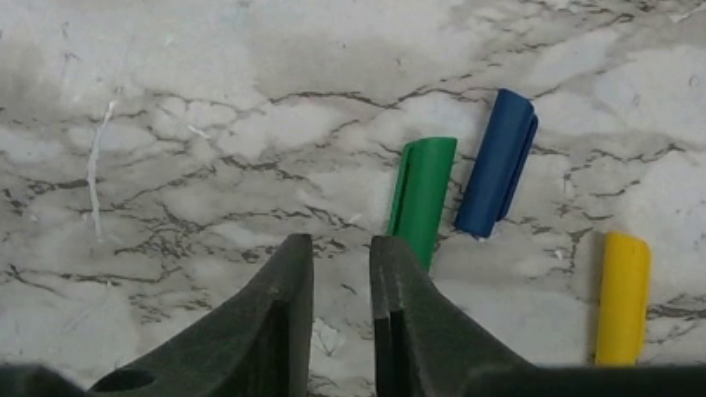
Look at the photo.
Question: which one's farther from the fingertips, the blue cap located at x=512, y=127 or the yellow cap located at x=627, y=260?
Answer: the yellow cap

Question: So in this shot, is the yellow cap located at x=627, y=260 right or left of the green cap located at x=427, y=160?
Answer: right

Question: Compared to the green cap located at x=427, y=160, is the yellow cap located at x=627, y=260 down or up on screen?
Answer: down

